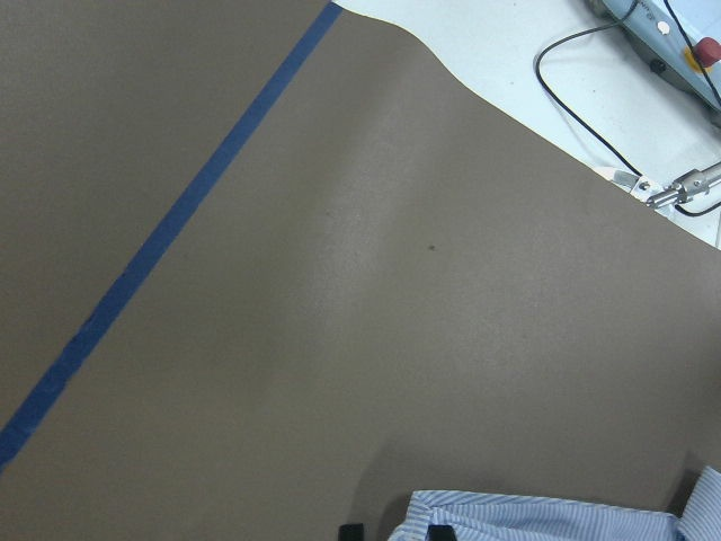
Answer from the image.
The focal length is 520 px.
How much farther from the viewer is the spot at pixel x=709, y=80 than the spot at pixel x=68, y=454? Measure in m. Answer: 0.337 m
